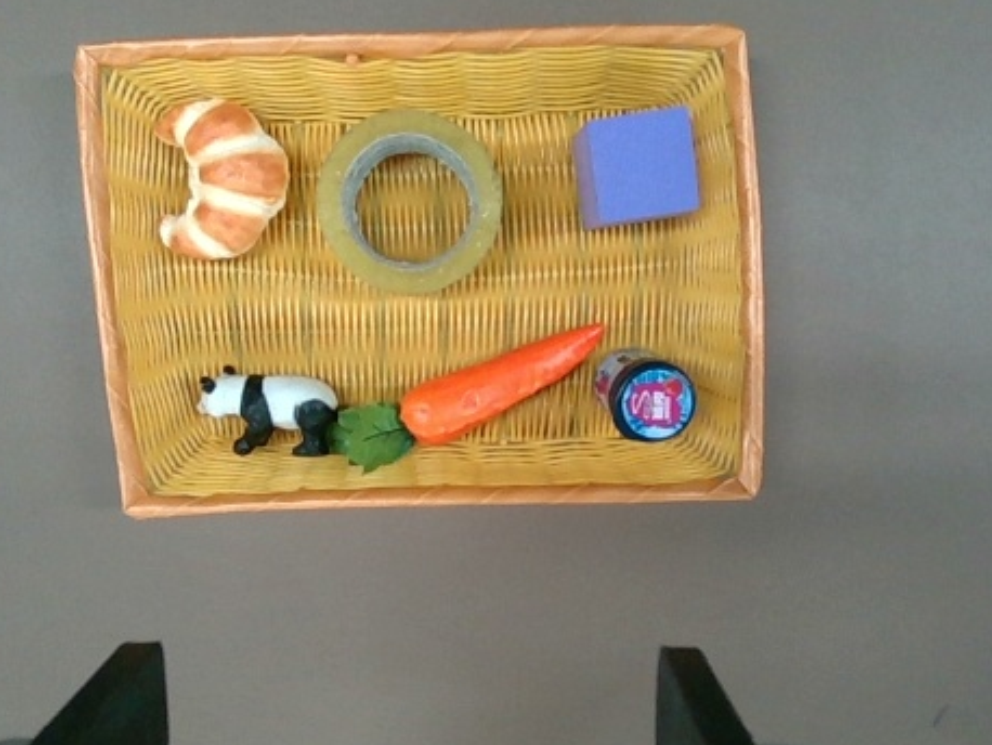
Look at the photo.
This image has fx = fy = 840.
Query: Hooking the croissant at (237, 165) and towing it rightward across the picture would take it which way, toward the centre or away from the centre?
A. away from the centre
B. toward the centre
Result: B
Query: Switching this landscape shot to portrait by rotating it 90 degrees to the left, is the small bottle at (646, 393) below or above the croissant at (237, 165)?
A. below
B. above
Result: B
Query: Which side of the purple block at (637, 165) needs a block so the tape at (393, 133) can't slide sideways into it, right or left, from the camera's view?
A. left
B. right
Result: A
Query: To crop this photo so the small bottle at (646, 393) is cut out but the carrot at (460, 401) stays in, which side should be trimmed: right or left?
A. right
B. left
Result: A
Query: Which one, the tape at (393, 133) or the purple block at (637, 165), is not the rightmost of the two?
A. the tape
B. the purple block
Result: A
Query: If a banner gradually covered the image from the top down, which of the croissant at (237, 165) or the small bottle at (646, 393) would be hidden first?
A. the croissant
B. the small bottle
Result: A
